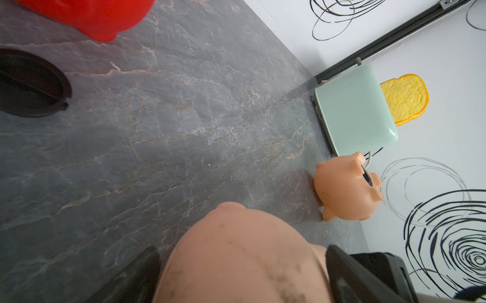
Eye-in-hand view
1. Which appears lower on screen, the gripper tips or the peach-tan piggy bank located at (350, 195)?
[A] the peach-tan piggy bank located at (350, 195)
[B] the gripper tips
[B]
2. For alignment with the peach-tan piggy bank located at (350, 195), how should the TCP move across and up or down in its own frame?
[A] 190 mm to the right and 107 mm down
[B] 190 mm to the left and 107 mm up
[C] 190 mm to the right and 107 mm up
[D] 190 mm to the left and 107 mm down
[A]
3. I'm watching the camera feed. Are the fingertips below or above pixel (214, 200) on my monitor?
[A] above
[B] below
[B]
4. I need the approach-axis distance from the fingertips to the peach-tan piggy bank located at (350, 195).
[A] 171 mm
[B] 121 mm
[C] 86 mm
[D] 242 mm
[A]
